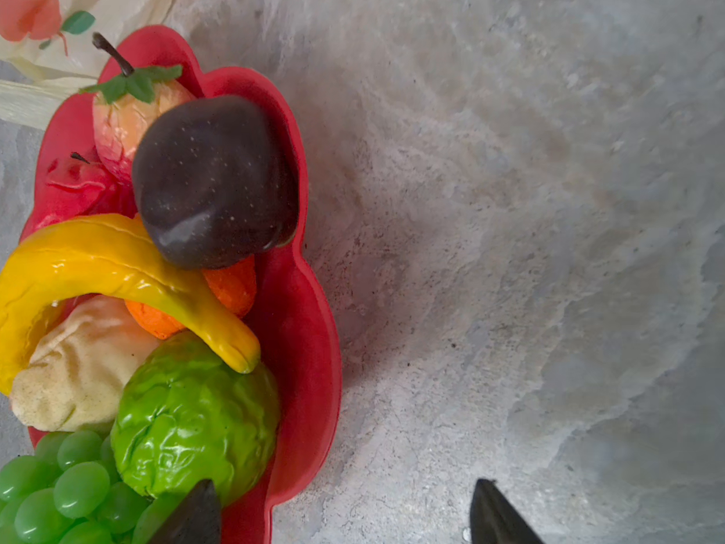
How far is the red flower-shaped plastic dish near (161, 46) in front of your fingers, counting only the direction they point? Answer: 14.1 centimetres
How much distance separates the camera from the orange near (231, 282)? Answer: 18.5 centimetres
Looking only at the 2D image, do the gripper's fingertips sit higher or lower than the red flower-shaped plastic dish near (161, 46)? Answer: lower
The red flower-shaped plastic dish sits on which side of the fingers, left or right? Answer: left
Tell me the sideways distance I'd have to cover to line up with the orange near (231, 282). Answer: left 5.5 centimetres
